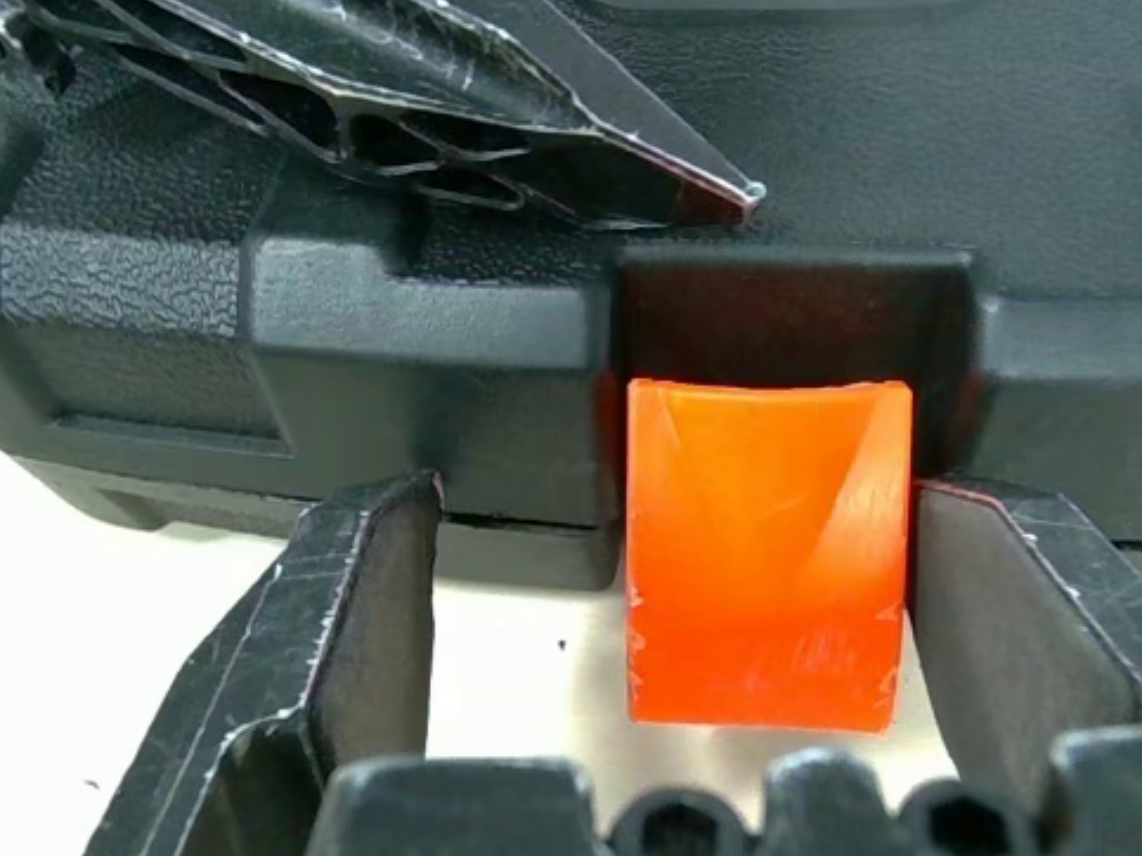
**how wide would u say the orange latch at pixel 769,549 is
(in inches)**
about 1.1 inches

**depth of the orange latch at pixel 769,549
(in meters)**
about 0.097 meters

